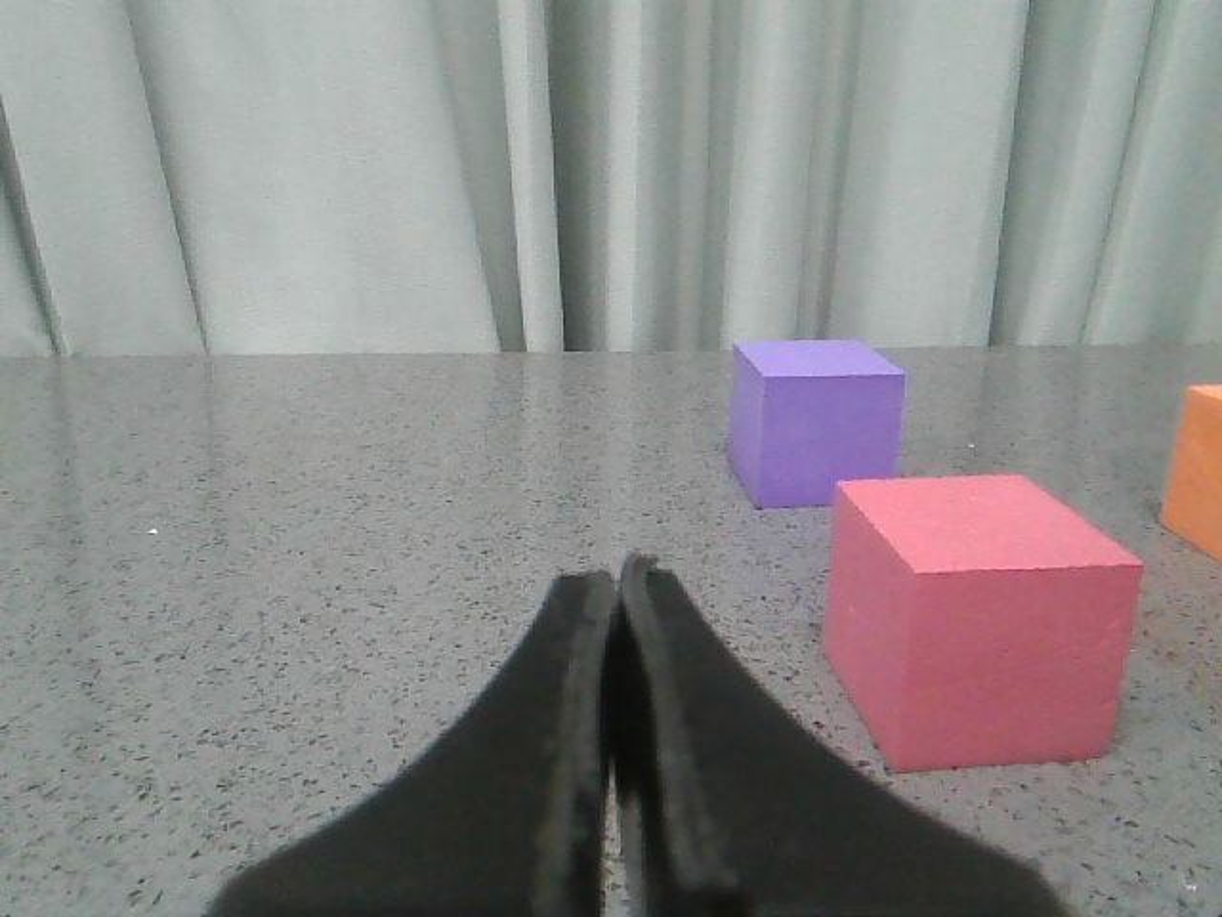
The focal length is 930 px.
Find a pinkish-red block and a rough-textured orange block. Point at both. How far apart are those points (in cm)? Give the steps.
Pinkish-red block: pixel (978, 621), depth ≈ 23.5 cm
Rough-textured orange block: pixel (1194, 478), depth ≈ 37.2 cm
Gap across the image ≈ 14.0 cm
Depth gap = 37.2 - 23.5 = 13.7 cm
Straight-line distance = √(gap across the image² + depth gap²) = √(14.0² + 13.7²) = 19.6 cm
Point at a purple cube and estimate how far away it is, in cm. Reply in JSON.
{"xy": [816, 405], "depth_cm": 39.1}
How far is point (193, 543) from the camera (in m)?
0.371
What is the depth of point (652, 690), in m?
0.088
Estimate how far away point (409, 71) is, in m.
0.590
